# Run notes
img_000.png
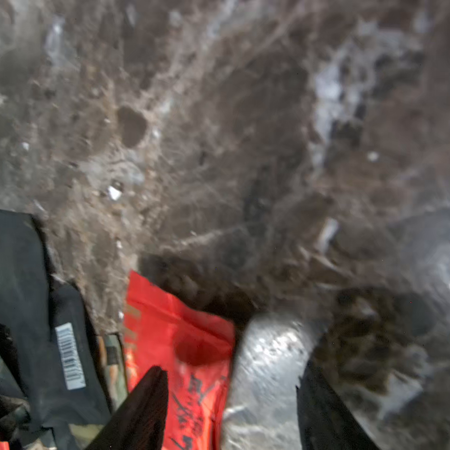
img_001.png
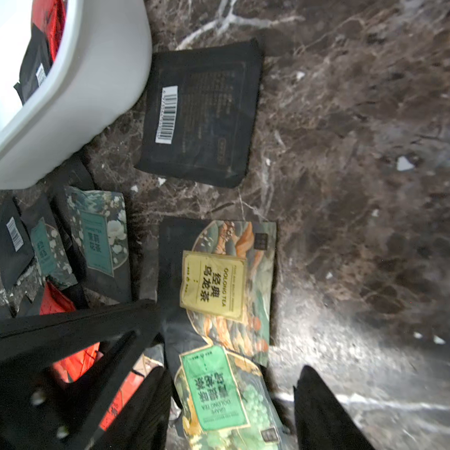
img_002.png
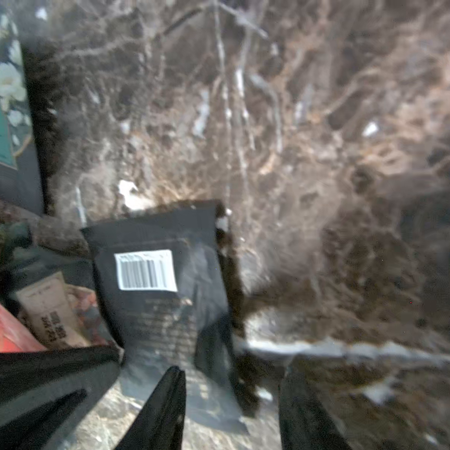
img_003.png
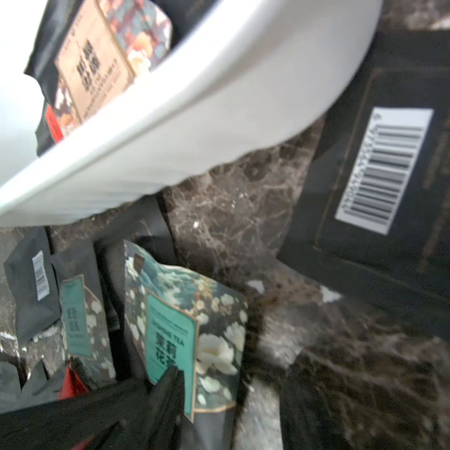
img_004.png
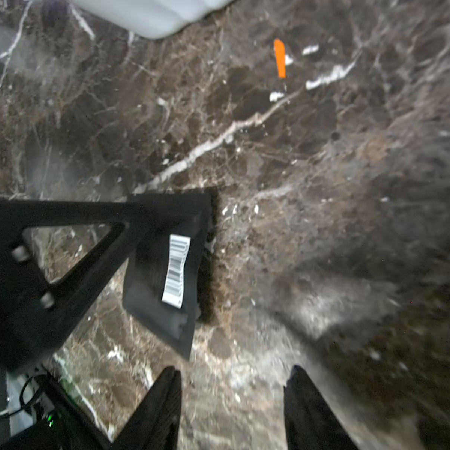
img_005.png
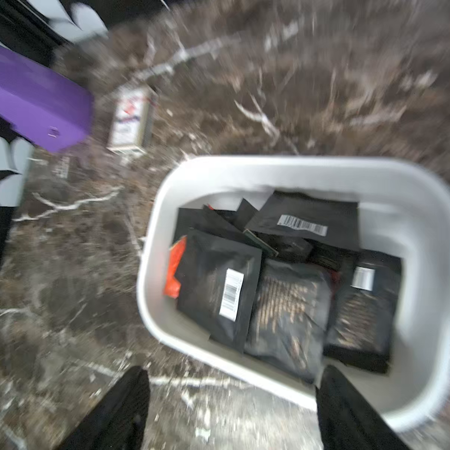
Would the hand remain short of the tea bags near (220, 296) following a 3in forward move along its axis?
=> Yes
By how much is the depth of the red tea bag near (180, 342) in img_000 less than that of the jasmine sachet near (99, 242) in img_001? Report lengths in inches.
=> 4.1
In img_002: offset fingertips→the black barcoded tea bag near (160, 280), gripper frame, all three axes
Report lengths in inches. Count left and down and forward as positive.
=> (1.3, -0.7, 1.2)
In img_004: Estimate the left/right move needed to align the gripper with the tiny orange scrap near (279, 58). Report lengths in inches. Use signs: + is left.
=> -0.8
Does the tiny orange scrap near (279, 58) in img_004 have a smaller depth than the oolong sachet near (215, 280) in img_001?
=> Yes
